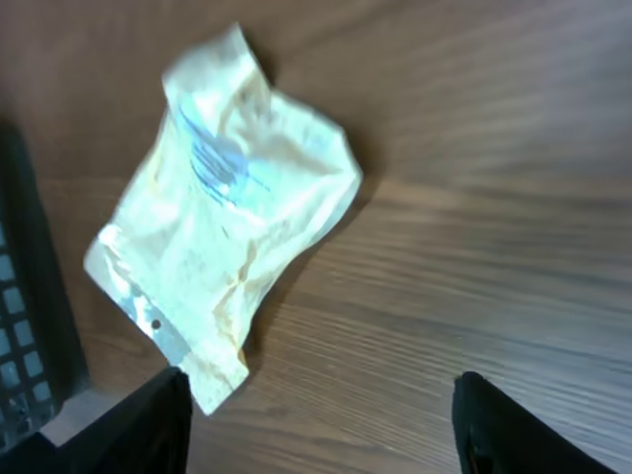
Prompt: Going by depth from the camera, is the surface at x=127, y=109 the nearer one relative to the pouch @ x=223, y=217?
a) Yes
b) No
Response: b

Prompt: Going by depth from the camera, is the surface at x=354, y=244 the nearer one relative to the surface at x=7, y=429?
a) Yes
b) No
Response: a

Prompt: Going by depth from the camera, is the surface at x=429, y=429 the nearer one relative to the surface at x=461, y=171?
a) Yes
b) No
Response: b

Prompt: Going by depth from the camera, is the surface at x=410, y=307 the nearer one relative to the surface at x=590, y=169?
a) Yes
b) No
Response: b

